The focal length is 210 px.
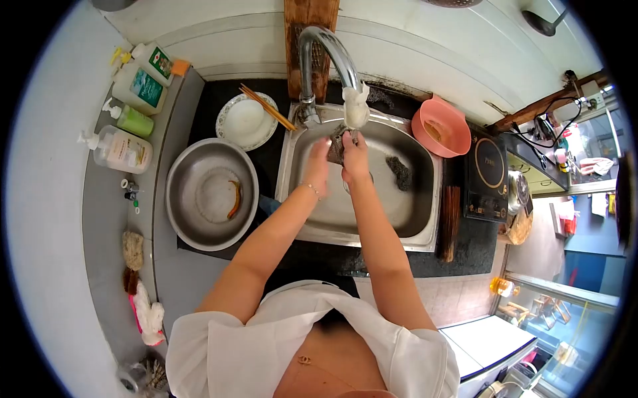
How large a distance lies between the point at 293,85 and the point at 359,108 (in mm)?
366

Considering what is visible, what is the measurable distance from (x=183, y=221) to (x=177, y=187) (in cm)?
10.5

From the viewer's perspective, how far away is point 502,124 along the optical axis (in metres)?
0.52

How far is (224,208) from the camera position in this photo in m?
0.58

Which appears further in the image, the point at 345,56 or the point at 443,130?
the point at 443,130

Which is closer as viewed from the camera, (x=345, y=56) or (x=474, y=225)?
(x=345, y=56)

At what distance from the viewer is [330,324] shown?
253 mm

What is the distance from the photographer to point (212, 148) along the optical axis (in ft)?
1.73

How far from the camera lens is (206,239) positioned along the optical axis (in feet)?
1.62

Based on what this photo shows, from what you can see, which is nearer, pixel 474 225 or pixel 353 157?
pixel 353 157

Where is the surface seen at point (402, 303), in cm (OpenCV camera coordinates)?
(13.5, 16.5, 28.9)

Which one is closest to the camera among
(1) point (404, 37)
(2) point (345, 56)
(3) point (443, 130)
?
(2) point (345, 56)

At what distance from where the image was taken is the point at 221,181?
0.58 m

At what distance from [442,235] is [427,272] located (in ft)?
0.44

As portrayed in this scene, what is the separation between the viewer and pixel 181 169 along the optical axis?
1.649 feet

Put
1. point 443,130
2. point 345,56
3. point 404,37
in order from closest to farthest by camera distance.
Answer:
point 345,56 → point 404,37 → point 443,130

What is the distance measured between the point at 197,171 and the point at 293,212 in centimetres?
38.3

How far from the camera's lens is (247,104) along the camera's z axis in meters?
0.51

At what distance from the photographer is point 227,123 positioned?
1.742ft

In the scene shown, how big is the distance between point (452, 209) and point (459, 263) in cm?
22.5

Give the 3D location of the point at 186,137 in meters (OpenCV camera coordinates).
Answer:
(-0.440, -0.217, 0.540)

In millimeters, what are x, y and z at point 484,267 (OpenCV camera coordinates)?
(652, 258, 593)

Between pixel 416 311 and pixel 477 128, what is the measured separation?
0.67 meters
